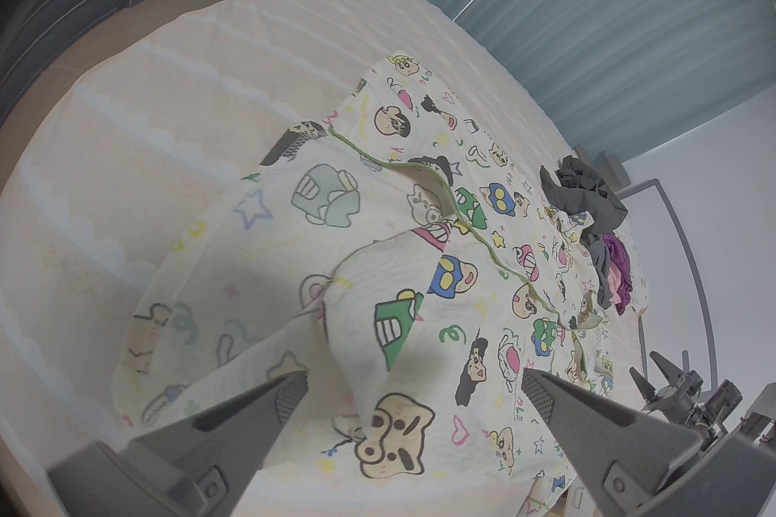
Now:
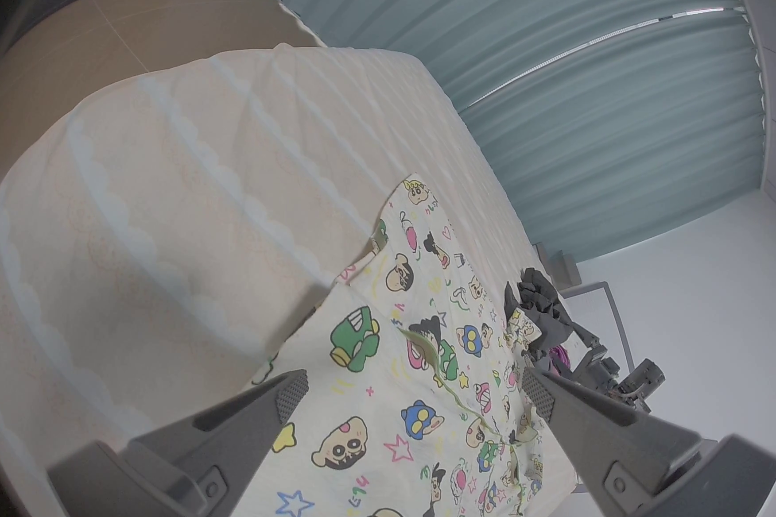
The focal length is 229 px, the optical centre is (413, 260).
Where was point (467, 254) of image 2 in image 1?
[482, 124]
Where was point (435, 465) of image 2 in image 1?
[474, 331]
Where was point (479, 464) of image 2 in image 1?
[535, 346]
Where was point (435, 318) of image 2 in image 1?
[443, 160]
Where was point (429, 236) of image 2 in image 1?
[427, 98]
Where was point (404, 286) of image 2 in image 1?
[400, 132]
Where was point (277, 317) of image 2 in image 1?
[253, 150]
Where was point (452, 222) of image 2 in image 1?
[455, 92]
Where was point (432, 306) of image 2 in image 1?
[437, 149]
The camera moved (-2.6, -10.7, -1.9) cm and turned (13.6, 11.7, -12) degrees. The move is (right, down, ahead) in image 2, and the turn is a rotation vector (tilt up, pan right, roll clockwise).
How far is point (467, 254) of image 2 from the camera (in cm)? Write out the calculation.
Match in image 1: (482, 124)
Lens distortion: too large to triangulate
Estimated depth ≈ 43.2 cm
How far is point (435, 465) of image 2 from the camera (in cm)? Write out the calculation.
Match in image 1: (474, 331)
Lens distortion: too large to triangulate
Estimated depth ≈ 18.6 cm
